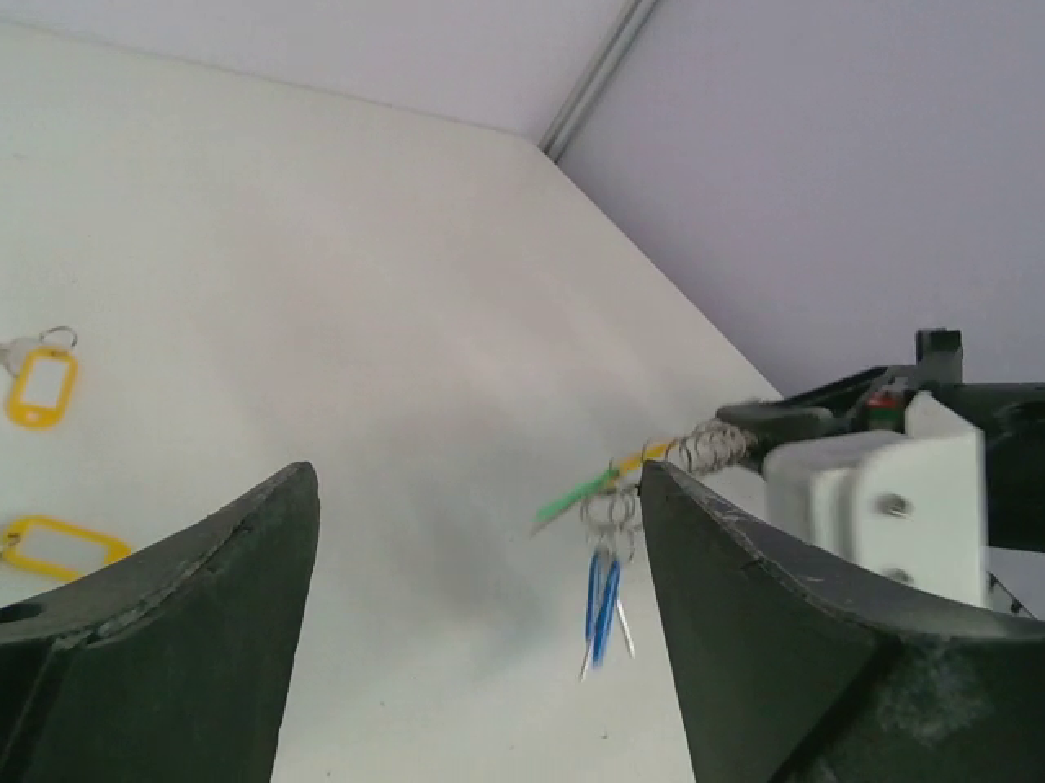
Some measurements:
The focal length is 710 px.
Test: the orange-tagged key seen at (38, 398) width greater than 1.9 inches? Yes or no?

no

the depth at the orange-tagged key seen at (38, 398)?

12.5 inches

